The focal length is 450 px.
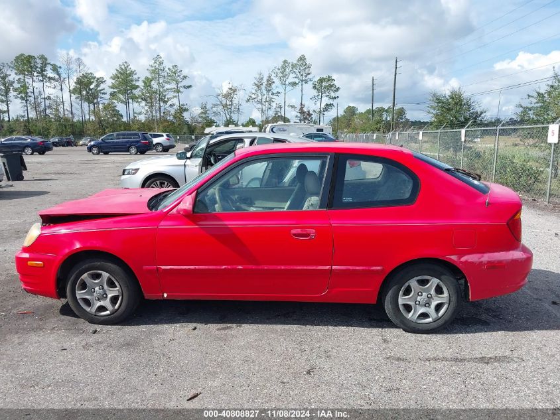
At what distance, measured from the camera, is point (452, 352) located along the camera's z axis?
359cm

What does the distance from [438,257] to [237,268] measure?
1.68 meters

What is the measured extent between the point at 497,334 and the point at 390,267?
1.15 m

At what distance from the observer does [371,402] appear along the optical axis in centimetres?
294

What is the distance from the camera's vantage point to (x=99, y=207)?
165 inches

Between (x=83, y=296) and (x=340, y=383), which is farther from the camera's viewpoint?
(x=83, y=296)

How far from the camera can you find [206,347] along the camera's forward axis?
3681mm

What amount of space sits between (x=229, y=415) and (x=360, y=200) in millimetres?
1988

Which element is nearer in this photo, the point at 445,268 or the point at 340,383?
the point at 340,383

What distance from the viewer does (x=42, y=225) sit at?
13.6ft

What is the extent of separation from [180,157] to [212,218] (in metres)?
6.06

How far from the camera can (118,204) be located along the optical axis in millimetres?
4268

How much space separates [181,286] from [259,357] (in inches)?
37.3

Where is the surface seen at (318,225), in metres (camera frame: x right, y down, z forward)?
(0.32, 0.13, 3.73)

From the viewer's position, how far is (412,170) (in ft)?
12.6

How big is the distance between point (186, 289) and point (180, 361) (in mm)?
669

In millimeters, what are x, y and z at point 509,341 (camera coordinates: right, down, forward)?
(1929, 1106, 3769)

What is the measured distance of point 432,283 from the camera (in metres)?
3.79

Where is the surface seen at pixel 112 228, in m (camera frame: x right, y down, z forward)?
(-1.45, 0.16, 3.88)

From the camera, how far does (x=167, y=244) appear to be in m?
3.84
